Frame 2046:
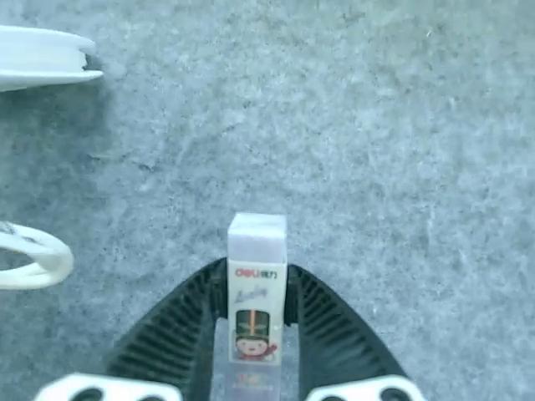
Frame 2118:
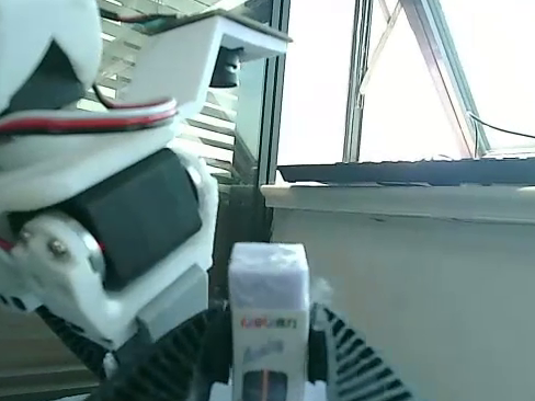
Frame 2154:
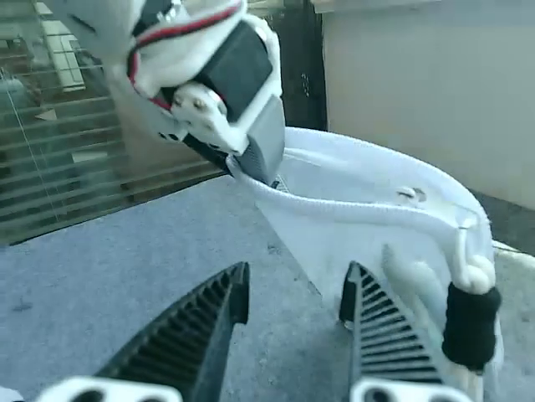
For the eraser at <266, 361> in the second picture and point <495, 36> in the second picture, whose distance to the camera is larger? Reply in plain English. Comparing the eraser at <266, 361> in the second picture with point <495, 36> in the second picture, the object at greater depth is point <495, 36> in the second picture.
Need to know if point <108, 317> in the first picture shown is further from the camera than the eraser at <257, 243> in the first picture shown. Yes
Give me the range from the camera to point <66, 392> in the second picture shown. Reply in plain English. Point <66, 392> in the second picture shown lies at roughly 646 mm from the camera.
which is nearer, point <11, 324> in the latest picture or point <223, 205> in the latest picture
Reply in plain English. Point <11, 324> in the latest picture and point <223, 205> in the latest picture differ in depth, and the closer of them is point <11, 324> in the latest picture.
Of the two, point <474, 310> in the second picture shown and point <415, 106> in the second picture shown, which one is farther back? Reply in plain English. Between point <474, 310> in the second picture shown and point <415, 106> in the second picture shown, the one lying at greater depth is point <415, 106> in the second picture shown.
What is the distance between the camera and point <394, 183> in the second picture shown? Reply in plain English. The distance between the lens and point <394, 183> in the second picture shown is 516 mm.
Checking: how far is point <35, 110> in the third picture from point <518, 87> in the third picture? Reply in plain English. Measured in 3D, the distance from point <35, 110> in the third picture to point <518, 87> in the third picture is 711 mm.
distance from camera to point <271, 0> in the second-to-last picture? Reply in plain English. Relative to the camera, point <271, 0> in the second-to-last picture sits at a depth of 883 mm.
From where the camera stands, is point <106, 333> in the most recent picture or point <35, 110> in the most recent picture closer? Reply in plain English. Looking at point <106, 333> in the most recent picture and point <35, 110> in the most recent picture, what sits nearer the lens is point <106, 333> in the most recent picture.
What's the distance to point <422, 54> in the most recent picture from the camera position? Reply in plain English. The z-distance from the camera to point <422, 54> in the most recent picture is 537 mm.
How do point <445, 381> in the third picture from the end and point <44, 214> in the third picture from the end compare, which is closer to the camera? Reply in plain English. Point <445, 381> in the third picture from the end and point <44, 214> in the third picture from the end differ in depth, and the closer of them is point <445, 381> in the third picture from the end.
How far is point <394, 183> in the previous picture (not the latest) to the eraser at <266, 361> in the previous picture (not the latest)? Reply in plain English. The direct distance between point <394, 183> in the previous picture (not the latest) and the eraser at <266, 361> in the previous picture (not the latest) works out to 424 mm.
